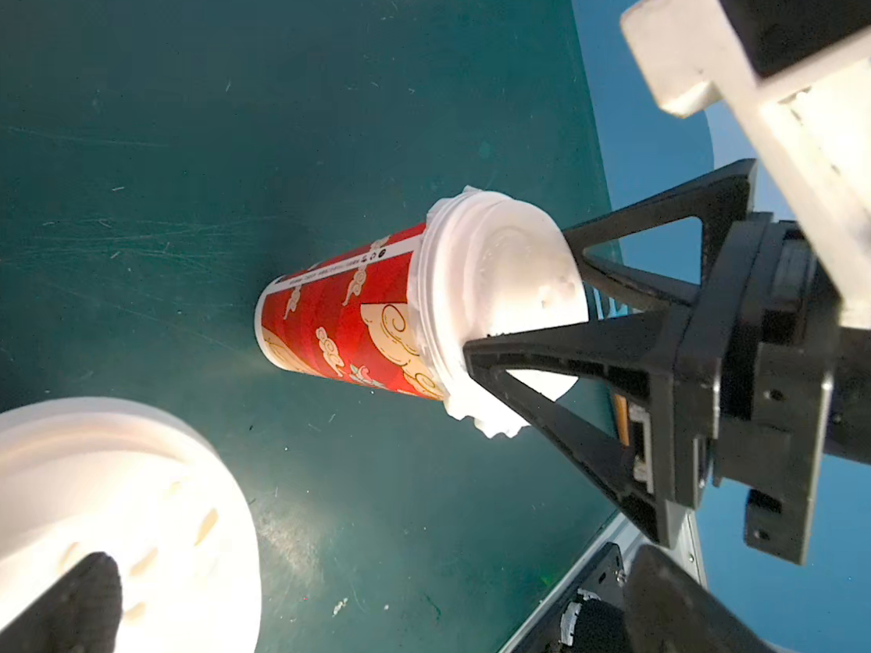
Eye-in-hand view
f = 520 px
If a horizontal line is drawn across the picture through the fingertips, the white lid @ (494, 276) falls above it.
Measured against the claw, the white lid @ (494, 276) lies right.
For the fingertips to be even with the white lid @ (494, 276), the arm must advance 11.1 cm.
